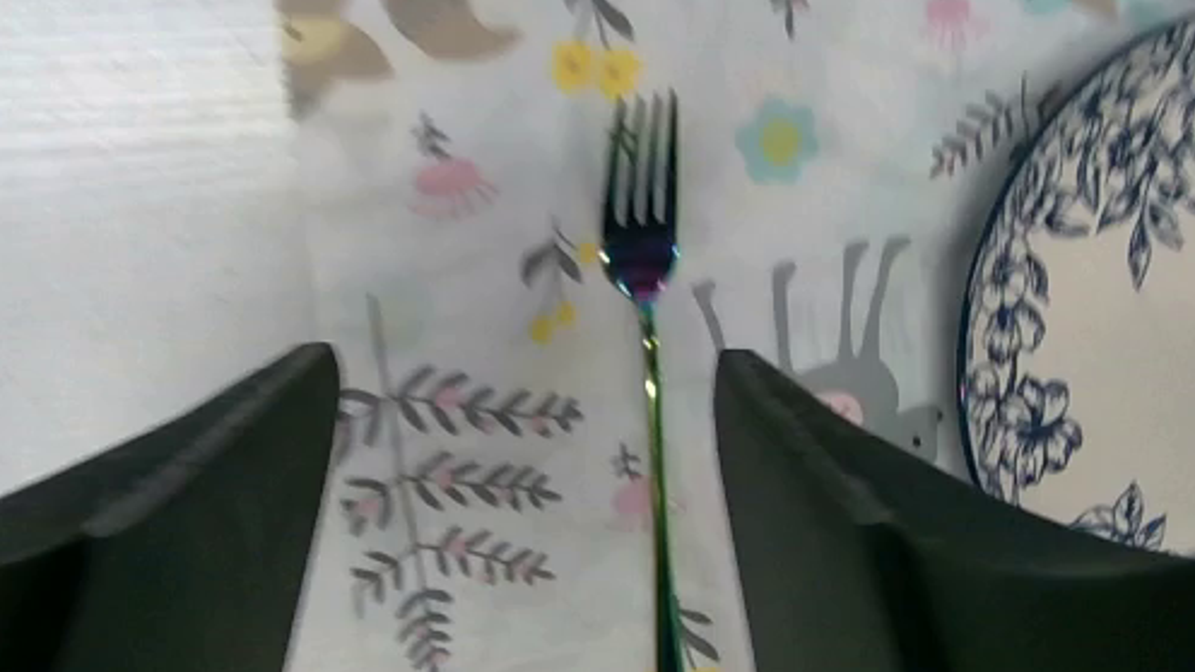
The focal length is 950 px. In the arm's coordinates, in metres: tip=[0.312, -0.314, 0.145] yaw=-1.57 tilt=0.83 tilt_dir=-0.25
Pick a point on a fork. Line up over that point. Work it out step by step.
Fork: at (637, 254)
Spot straight below the gripper: (430, 282)
Gap right in the image ≈ 0.060 m
Gap up in the image ≈ 0.008 m
Image right, in the arm's axes = (cos(yaw), sin(yaw)) = (cos(-1.57), sin(-1.57)) = (0.001, -1.000)
Image up, in the arm's axes = (-sin(yaw), cos(yaw)) = (1.000, 0.001)
Move = gap right × image right + gap up × image up = 0.060 × (0.001, -1.000) + 0.008 × (1.000, 0.001) = (0.008, -0.060) m
New position = tip + move = (0.312, -0.314) + (0.008, -0.060) = (0.320, -0.374) m
Distance to move = √(0.008² + (-0.060)²) = 0.061 m
Lined up already (within 0.02 m)? 0.061 ≥ 0.02, so no
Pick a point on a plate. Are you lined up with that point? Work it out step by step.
Plate: at (1152, 364)
Spot straight below the gripper: (430, 282)
Gap right in the image ≈ 0.242 m
Gap up in the image ≈ -0.031 m
Image right, in the arm's axes = (cos(yaw), sin(yaw)) = (cos(-1.57), sin(-1.57)) = (0.001, -1.000)
Image up, in the arm's axes = (-sin(yaw), cos(yaw)) = (1.000, 0.001)
Move = gap right × image right + gap up × image up = 0.242 × (0.001, -1.000) + (-0.031) × (1.000, 0.001) = (-0.031, -0.242) m
New position = tip + move = (0.312, -0.314) + (-0.031, -0.242) = (0.281, -0.556) m
Distance to move = √((-0.031)² + (-0.242)²) = 0.244 m
Lined up (within 0.02 m)? 0.244 ≥ 0.02, so no
